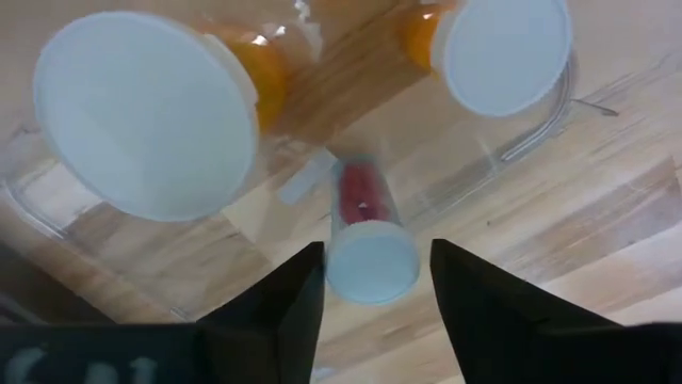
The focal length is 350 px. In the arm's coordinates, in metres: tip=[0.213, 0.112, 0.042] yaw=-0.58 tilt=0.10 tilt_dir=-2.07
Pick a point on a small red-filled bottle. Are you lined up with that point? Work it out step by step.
Small red-filled bottle: pixel (364, 234)
Going straight down, the gripper lands at: (376, 255)
Gap right in the picture ≈ -0.005 m
Gap up in the picture ≈ 0.016 m
Picture right, in the arm's axes = (cos(yaw), sin(yaw)) = (cos(-0.58), sin(-0.58)) = (0.836, -0.548)
Picture up, in the arm's axes = (-sin(yaw), cos(yaw)) = (0.548, 0.836)
Move = gap right × picture right + gap up × picture up = -0.005 × (0.836, -0.548) + 0.016 × (0.548, 0.836) = (0.005, 0.016) m
New position = tip + move = (0.213, 0.112) + (0.005, 0.016) = (0.218, 0.128) m
Length of the move = √(0.005² + 0.016²) = 0.017 m
Lined up (within 0.02 m)? 0.017 < 0.02, so yes
